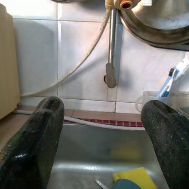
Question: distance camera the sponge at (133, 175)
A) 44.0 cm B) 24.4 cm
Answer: A

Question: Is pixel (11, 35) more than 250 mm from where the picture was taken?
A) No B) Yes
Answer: B

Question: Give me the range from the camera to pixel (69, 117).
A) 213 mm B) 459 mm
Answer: B

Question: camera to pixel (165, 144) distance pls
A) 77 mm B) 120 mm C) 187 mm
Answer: A

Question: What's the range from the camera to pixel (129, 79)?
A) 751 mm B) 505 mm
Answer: B

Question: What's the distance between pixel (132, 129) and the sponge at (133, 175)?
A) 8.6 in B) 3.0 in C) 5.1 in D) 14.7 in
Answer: C

